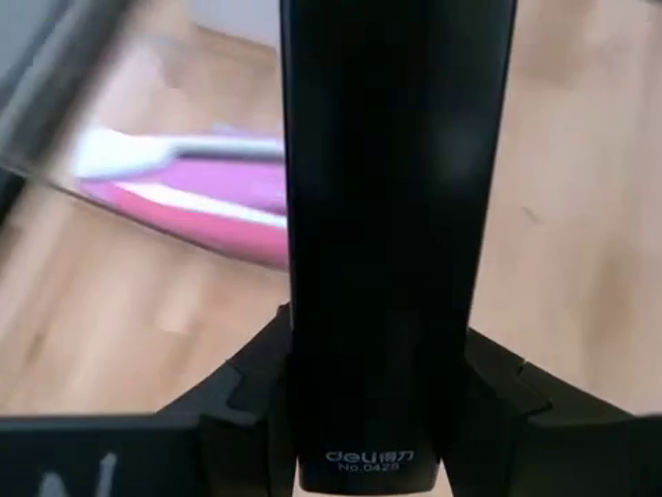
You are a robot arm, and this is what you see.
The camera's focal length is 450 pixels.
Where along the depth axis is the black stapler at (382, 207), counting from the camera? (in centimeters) 7 cm
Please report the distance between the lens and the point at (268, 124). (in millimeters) 319 mm
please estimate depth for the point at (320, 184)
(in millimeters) 66 mm
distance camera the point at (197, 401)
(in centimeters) 6 cm
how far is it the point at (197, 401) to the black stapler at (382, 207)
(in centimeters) 4 cm
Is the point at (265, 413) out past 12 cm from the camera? No
